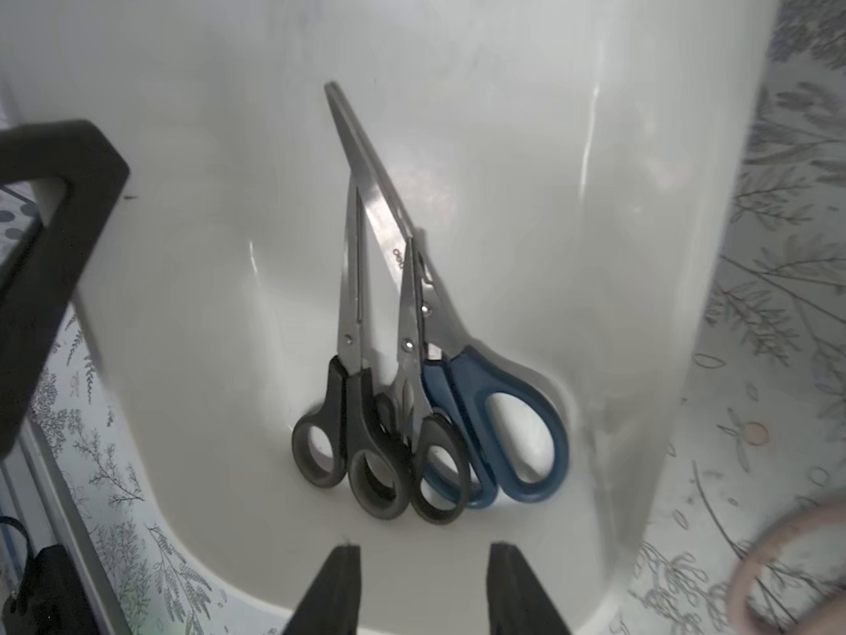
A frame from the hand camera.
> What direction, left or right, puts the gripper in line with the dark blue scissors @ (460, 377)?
right
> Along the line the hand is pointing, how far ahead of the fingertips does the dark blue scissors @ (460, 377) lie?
8.2 centimetres
